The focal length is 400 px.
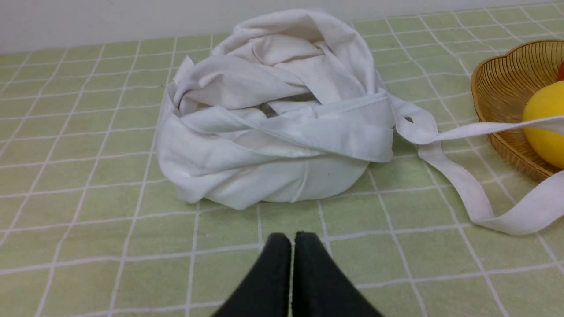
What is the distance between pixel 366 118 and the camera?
27.5 centimetres

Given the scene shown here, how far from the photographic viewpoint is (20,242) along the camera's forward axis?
0.949 feet

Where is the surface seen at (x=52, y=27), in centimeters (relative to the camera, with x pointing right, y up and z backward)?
(-29.2, 17.2, -50.4)

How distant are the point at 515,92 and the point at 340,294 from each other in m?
0.382

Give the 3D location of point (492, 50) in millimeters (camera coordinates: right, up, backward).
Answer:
(238, 129, -457)

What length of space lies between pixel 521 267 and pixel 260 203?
0.183 metres

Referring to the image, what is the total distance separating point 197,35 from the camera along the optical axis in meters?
0.527

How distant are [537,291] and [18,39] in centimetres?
61.1

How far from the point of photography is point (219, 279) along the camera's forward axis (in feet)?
0.858

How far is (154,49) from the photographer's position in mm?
505

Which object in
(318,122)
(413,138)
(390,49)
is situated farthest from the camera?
(390,49)

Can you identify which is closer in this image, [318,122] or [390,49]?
[318,122]

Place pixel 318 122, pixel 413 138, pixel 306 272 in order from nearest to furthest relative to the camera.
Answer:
pixel 306 272
pixel 318 122
pixel 413 138

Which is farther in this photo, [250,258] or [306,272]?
[250,258]

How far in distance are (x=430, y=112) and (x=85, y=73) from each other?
38.7 cm

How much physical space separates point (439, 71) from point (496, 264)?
237mm

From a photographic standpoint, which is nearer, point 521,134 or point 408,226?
point 408,226

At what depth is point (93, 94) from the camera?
43.6 cm

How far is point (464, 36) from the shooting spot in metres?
0.486

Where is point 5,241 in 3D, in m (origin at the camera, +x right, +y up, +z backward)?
(-0.203, -0.057, -0.291)

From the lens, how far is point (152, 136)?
0.376m

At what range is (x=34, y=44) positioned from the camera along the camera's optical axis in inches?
20.33

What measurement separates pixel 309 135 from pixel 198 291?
123 mm
